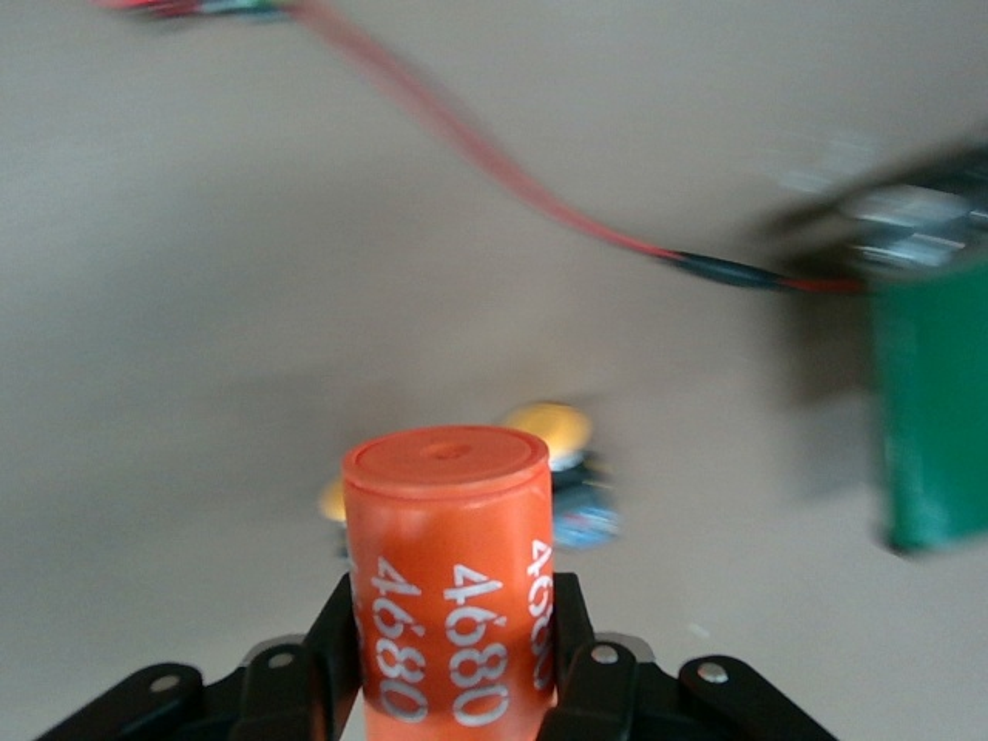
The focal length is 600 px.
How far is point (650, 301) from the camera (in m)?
0.294
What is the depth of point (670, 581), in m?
0.386
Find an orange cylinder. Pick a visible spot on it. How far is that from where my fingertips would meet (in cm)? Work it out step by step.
Where the fingertips would meet: pixel (461, 603), depth ≈ 16.4 cm
Orange cylinder: pixel (448, 502), depth ≈ 11.2 cm
Forward = object depth - fingertip depth = 11.2 - 16.4 = -5.2 cm
Right of the fingertips ≈ 0.1 cm
Down from the fingertips ≈ -3.9 cm
Distance = sqrt(forward^2 + right^2 + down^2) = sqrt((-5.2)^2 + 0.1^2 + (-3.9)^2) = 6.5 cm
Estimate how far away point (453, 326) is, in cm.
29.2
